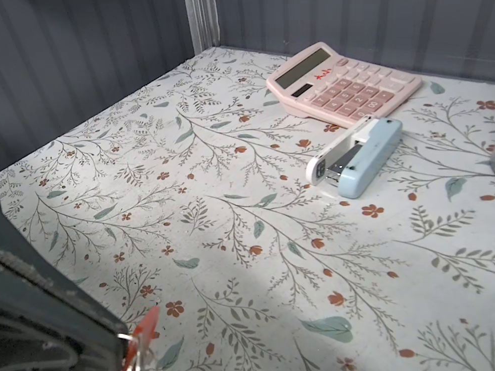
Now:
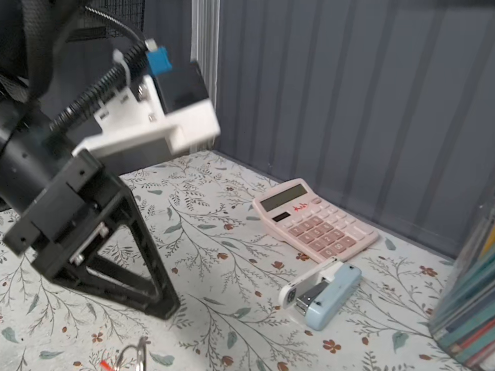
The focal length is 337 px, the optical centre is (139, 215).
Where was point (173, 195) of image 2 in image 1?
[181, 103]
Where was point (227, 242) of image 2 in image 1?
[244, 134]
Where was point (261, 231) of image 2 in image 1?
[282, 113]
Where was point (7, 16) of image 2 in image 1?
moved
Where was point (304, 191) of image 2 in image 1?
[326, 55]
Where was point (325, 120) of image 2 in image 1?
out of view
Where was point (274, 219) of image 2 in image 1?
[294, 95]
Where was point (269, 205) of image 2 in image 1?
[286, 81]
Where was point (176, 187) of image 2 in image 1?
[183, 94]
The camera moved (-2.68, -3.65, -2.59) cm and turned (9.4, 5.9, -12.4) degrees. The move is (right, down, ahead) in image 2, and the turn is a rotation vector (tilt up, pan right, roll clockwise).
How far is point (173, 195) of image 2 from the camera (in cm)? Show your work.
In image 1: (181, 103)
Lens distortion: small, but non-square pixels can throw off triangulation
Depth ≈ 64.8 cm
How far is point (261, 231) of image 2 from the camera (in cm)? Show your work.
In image 1: (282, 113)
Lens distortion: small, but non-square pixels can throw off triangulation
Depth ≈ 52.6 cm
